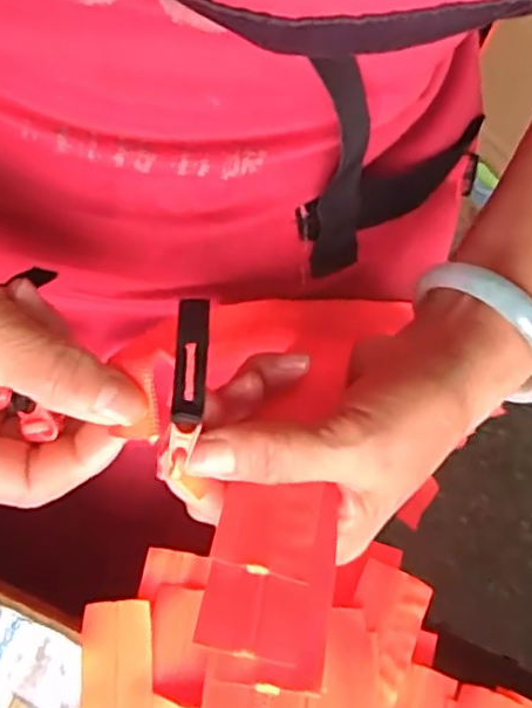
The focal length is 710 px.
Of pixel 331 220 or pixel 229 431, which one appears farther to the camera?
pixel 331 220

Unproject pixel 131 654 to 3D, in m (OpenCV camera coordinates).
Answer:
(-0.060, 0.134, 0.315)

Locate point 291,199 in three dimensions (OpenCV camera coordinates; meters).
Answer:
(0.011, -0.069, 0.317)

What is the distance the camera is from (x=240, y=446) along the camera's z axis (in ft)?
0.79

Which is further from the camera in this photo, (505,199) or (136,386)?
(505,199)

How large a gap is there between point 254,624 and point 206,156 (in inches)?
6.82

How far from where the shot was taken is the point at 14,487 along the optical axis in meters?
0.23

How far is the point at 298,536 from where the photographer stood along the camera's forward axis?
0.23 metres

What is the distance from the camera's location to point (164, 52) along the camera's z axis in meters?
0.25

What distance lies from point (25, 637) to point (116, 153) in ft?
0.71

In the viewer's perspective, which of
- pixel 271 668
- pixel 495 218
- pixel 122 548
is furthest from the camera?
pixel 122 548

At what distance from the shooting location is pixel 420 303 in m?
0.32

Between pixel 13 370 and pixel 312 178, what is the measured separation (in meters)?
0.16

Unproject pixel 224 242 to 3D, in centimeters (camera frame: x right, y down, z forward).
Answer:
(-1.9, -5.0, 31.9)

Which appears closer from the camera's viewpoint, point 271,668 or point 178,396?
point 271,668

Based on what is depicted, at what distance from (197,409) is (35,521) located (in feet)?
0.91

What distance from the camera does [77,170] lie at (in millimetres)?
278

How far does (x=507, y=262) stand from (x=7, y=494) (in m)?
0.21

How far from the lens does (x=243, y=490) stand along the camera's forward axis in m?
0.25

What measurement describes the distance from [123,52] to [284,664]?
20.8 centimetres

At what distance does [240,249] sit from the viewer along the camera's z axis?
1.063 ft

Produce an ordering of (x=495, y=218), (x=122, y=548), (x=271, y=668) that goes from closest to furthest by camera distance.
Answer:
(x=271, y=668)
(x=495, y=218)
(x=122, y=548)

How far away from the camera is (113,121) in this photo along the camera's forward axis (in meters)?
0.27
